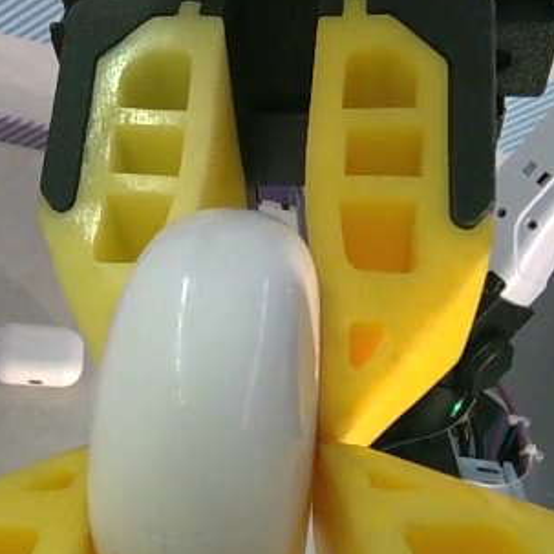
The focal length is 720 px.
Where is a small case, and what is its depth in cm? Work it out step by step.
Location: (37, 355)
Edges: (35, 384), (38, 326)
Size in pixels = √((38 − 35)² + (384 − 326)²) = 58 px
Actual size ≈ 3.9 cm
Depth = focal length × actual size / size in pixels = 720 × 3.9 / 58 = 48.4 cm
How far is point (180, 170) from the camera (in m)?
0.10
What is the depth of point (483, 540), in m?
0.07
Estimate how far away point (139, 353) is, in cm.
6.9
